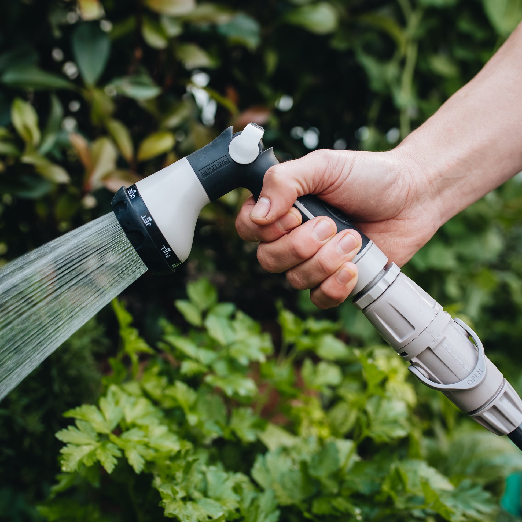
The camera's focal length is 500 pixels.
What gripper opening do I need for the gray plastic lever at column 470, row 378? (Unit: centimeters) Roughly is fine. 4 centimeters
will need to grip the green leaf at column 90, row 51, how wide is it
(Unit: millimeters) 32 millimeters
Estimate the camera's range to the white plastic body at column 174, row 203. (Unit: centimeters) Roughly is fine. 31 centimeters
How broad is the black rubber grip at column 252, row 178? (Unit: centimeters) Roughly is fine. 3 centimeters
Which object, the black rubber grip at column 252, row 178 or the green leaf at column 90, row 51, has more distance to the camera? the green leaf
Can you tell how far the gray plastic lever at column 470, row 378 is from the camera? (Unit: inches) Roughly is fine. 12 inches
